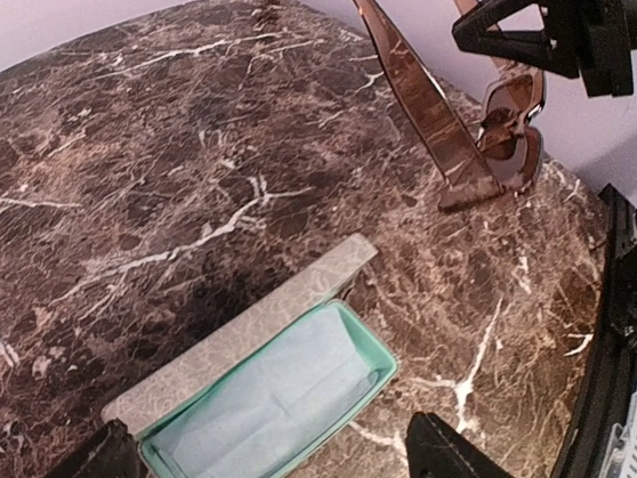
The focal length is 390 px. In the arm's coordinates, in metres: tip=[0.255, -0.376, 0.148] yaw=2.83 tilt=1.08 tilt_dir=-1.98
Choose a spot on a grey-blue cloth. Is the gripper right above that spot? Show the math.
Grey-blue cloth: at (295, 388)
Spot straight below the gripper: (233, 467)
Gap right in the image ≈ 0.037 m
Gap up in the image ≈ 0.050 m
Image right, in the arm's axes = (cos(yaw), sin(yaw)) = (cos(2.83), sin(2.83)) = (-0.952, 0.307)
Image up, in the arm's axes = (-sin(yaw), cos(yaw)) = (-0.307, -0.952)
Move = gap right × image right + gap up × image up = 0.037 × (-0.952, 0.307) + 0.050 × (-0.307, -0.952) = (-0.051, -0.036) m
Goal = tip + move = (0.255, -0.376) + (-0.051, -0.036) = (0.204, -0.412) m
Length of the move = √((-0.051)² + (-0.036)²) = 0.062 m
Lined up (within 0.02 m)? 0.062 ≥ 0.02, so no
